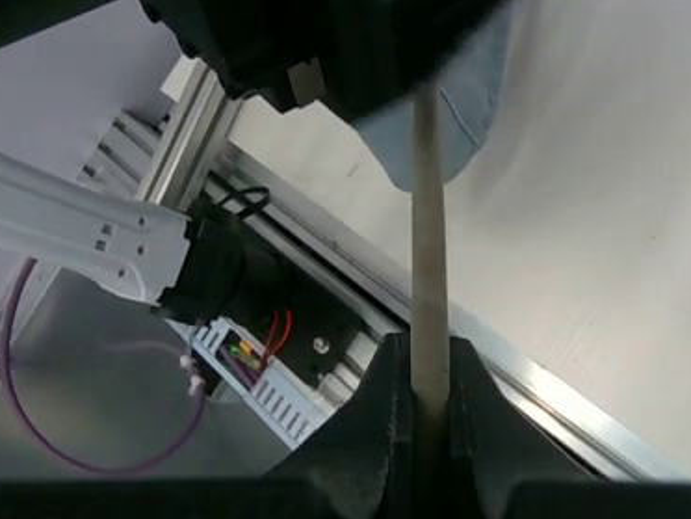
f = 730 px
Query: Depth of the spot at pixel (353,201) from the viewer? Tell me briefly.
Result: Close to 0.634 meters.
Query: In this picture, how far from the camera is the spot at pixel (554,436)? Tell me briefly.
Result: Close to 0.488 meters.
Query: Does the spot at pixel (350,196) appear deeper in the image than the spot at pixel (463,62)?
Result: Yes.
Query: Kindly provide the distance between the spot at pixel (350,196) and the spot at pixel (370,103). Answer in a sentence.
Result: It comes to 0.487 meters.
